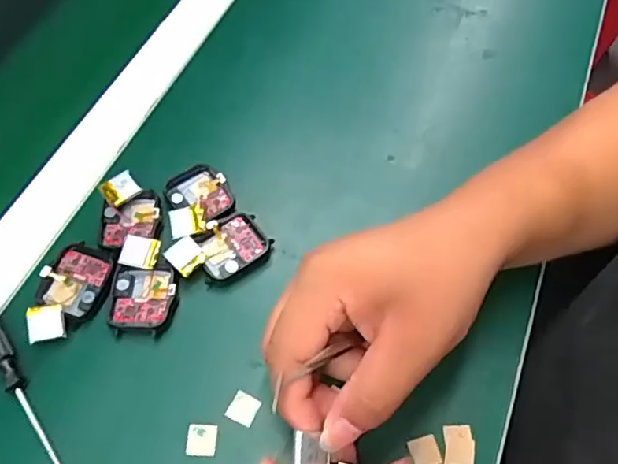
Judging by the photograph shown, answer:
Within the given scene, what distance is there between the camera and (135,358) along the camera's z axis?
1.080 feet

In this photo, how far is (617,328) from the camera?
26.9 cm

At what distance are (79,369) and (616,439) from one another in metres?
0.280

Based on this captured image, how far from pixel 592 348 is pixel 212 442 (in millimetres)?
206

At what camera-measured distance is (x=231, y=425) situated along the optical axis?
1.022 ft

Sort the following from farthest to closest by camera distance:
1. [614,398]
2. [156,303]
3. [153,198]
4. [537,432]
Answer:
[153,198]
[156,303]
[537,432]
[614,398]

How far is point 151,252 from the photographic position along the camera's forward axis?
344mm

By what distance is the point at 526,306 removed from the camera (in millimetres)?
325

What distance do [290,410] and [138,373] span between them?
113 millimetres

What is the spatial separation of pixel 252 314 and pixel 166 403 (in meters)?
0.070

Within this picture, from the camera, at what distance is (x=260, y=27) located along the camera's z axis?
460mm

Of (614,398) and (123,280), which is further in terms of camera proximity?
(123,280)

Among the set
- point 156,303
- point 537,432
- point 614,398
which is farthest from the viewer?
point 156,303

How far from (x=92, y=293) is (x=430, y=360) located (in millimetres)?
207

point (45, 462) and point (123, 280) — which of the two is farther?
point (123, 280)

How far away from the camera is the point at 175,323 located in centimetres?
34.0

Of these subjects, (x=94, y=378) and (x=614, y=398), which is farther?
(x=94, y=378)

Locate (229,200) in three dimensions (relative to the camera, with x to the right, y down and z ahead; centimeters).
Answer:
(-5.3, -2.1, 37.3)

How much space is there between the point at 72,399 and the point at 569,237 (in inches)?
11.47

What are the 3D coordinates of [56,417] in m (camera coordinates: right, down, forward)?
(-0.138, 0.101, 0.311)

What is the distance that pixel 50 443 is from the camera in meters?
0.305

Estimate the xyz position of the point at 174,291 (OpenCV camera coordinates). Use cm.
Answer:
(-8.1, 3.6, 33.8)

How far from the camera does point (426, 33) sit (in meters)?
0.470
